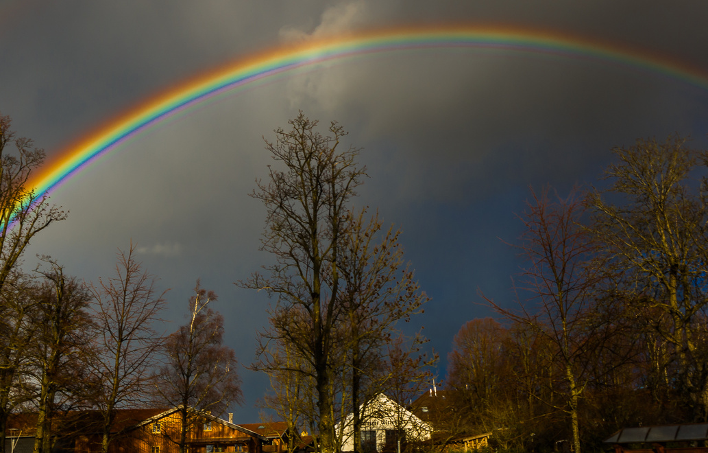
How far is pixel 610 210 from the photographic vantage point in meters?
24.2

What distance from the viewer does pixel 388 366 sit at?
1195 inches

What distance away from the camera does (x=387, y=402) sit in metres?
49.4

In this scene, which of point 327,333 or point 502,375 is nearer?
point 327,333

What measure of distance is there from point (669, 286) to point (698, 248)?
5.65 ft

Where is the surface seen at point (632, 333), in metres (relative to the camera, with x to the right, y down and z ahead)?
(9.34, 3.61, 21.33)

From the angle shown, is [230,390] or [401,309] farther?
[230,390]

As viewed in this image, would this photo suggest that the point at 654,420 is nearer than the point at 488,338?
Yes

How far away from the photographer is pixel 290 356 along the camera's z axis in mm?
39204

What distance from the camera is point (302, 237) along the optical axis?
2416cm

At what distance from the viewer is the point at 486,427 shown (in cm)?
4143

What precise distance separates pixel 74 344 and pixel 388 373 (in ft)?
52.5

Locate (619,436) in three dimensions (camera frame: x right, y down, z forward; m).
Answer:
(5.50, 4.34, 13.22)

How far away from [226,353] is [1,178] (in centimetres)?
2717

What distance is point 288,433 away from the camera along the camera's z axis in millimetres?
47676

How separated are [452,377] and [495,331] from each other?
629cm

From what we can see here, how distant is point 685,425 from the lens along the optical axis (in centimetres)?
1281

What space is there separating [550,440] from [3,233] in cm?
3096

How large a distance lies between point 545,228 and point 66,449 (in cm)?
5428

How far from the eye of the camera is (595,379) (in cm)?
1912

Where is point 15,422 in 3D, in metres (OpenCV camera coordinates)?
(-25.77, 14.93, 49.15)

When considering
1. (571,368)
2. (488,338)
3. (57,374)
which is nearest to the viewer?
(571,368)

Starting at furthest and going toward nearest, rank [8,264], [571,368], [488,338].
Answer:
[488,338], [8,264], [571,368]
